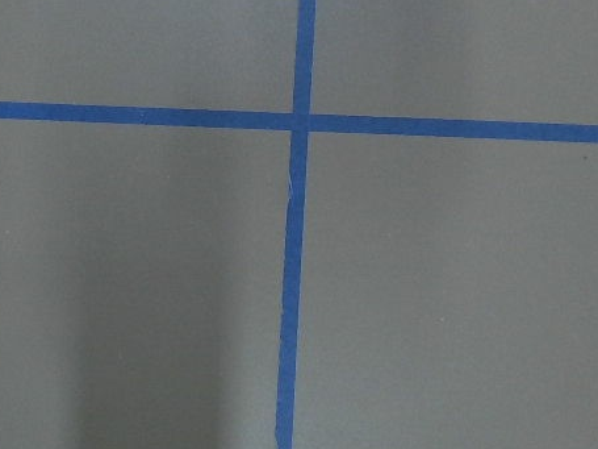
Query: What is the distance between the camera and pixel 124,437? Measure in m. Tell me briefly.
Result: The z-distance from the camera to pixel 124,437 is 0.349 m.
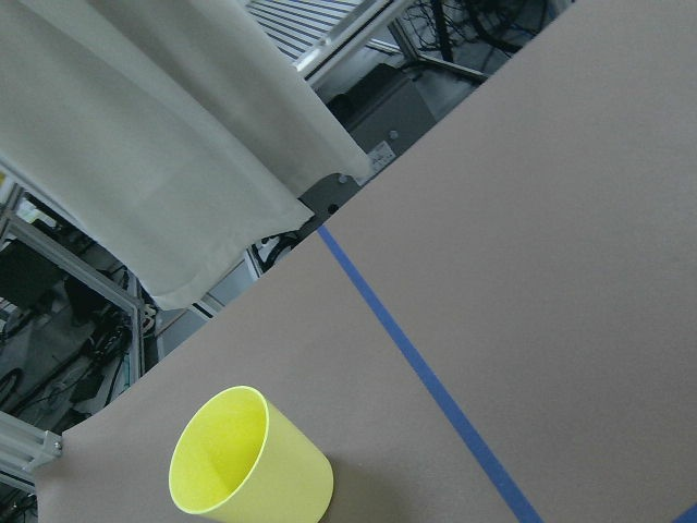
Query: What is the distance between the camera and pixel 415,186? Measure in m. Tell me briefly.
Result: The z-distance from the camera to pixel 415,186 is 0.479 m.
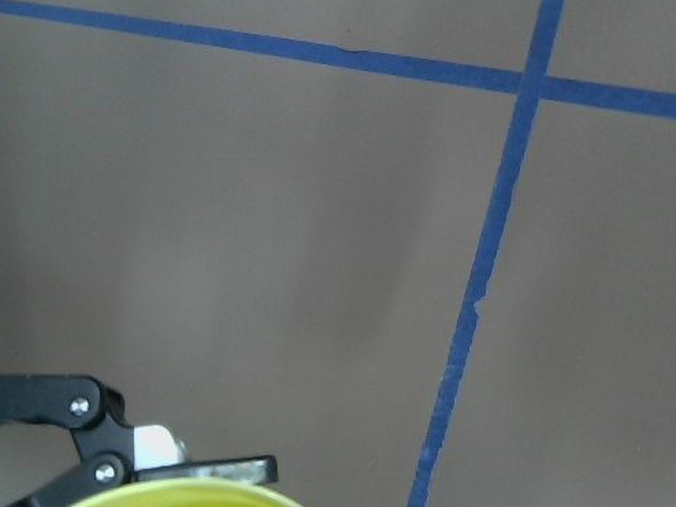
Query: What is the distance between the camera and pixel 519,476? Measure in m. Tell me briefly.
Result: The z-distance from the camera to pixel 519,476 is 0.296 m.
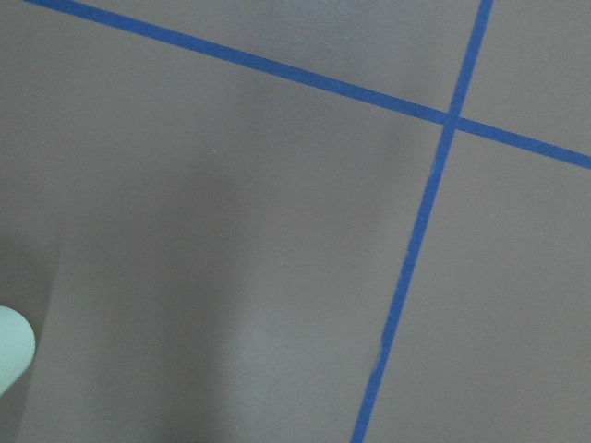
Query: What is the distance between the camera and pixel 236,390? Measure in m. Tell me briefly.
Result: The z-distance from the camera to pixel 236,390 is 0.327 m.
